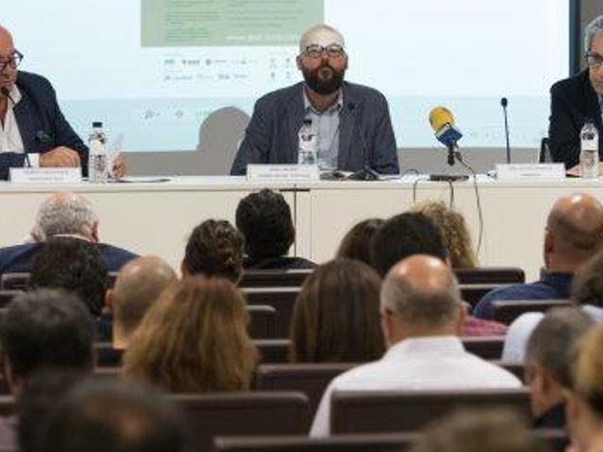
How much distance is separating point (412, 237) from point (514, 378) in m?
2.23

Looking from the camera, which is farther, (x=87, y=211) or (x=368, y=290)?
(x=87, y=211)

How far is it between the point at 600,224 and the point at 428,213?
3.55ft

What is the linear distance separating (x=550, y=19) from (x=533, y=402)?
34.6 ft

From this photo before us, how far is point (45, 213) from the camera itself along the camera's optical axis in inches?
388

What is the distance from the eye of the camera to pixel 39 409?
4.18 m

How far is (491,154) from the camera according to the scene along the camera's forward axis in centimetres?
1588

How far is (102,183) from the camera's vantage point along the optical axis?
39.4 feet

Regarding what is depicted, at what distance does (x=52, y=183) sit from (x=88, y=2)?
3.75 meters

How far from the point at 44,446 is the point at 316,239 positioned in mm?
8724

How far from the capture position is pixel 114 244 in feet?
38.8

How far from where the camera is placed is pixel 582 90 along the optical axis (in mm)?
13290

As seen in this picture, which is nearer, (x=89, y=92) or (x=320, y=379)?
(x=320, y=379)

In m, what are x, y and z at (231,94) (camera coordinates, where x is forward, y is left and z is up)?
(15.51, 0.40, 0.75)

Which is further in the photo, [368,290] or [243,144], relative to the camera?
[243,144]

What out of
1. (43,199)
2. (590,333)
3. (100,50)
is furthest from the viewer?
(100,50)

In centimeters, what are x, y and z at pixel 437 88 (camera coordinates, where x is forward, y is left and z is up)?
(1566, -78, 79)

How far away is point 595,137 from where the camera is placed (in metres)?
12.6

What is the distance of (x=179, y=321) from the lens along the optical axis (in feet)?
19.2

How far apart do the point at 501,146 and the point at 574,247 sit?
23.7ft

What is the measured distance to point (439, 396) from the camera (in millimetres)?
5482

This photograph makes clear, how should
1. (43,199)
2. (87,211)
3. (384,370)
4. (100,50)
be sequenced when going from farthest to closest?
(100,50)
(43,199)
(87,211)
(384,370)

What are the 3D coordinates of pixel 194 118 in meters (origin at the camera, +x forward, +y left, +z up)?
(15.50, 0.61, 0.61)
